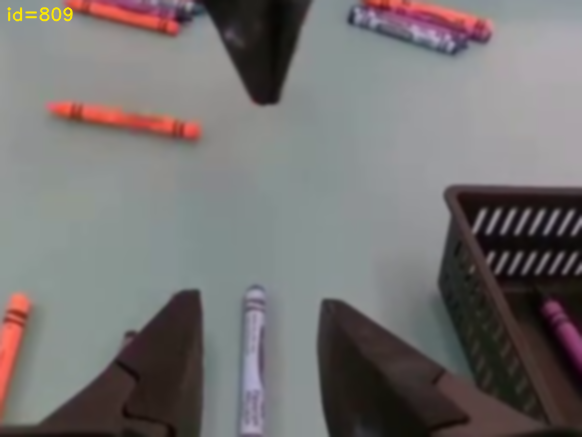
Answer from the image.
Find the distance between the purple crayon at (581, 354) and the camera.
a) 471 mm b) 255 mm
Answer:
b
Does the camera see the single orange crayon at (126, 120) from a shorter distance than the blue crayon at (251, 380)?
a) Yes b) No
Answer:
b
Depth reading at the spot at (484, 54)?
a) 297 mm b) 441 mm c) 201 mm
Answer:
b
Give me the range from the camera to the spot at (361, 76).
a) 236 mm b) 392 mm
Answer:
b
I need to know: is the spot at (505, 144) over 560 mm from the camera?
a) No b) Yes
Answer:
a
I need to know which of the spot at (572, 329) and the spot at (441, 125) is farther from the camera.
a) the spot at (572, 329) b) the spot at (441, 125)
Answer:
b
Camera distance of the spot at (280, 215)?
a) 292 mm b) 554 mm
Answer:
a
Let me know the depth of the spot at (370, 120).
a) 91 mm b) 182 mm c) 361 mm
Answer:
c
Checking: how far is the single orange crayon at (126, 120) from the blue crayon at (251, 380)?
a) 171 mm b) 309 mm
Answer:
a
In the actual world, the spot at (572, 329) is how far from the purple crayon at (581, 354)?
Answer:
13 mm
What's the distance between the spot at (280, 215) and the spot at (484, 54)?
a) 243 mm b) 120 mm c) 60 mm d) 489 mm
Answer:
a
